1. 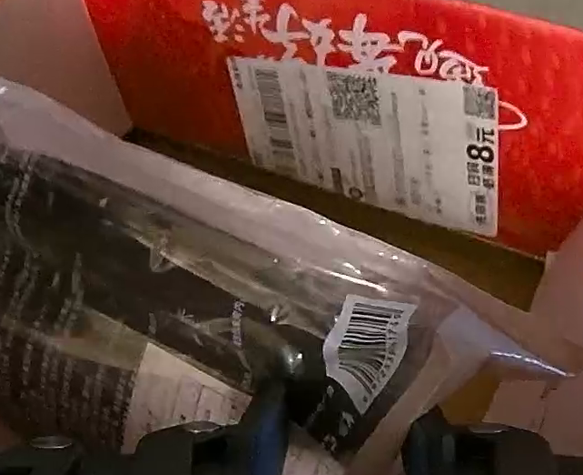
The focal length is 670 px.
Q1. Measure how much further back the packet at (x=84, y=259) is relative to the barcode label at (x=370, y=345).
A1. ~3.2 centimeters.

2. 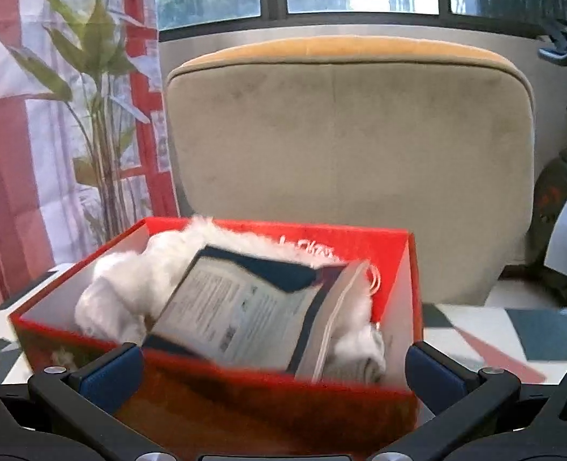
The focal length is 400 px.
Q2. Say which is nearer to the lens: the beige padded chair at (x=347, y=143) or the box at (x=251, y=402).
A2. The box.

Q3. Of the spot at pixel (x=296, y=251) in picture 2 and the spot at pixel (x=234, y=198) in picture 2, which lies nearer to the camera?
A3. The spot at pixel (x=296, y=251) in picture 2.

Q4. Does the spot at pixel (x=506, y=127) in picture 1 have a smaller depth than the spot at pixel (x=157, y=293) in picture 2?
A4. Yes.

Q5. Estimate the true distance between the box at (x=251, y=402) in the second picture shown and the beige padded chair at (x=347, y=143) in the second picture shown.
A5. ~26.8 centimeters.

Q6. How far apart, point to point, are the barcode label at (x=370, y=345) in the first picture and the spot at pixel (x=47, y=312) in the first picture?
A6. ~8.9 centimeters.

